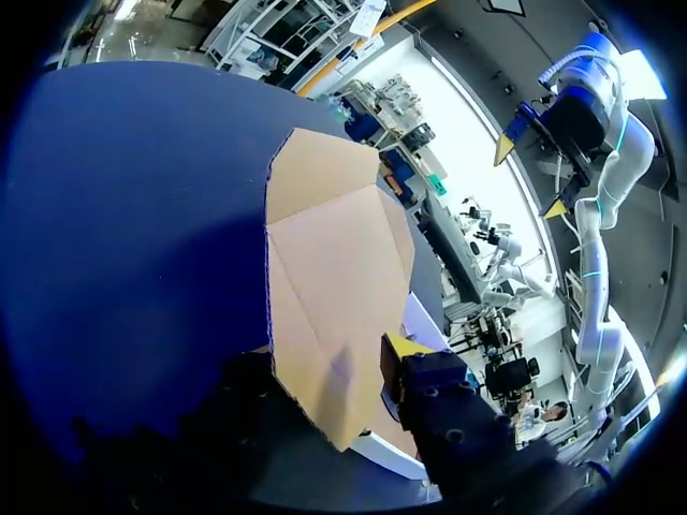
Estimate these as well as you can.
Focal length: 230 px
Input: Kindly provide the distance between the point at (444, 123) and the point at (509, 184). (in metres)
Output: about 1.84 meters
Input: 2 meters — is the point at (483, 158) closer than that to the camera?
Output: no
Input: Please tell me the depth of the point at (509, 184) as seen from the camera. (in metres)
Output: about 3.68 meters
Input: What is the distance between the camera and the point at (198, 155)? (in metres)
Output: about 0.17 meters
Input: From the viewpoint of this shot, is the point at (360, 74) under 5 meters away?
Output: yes
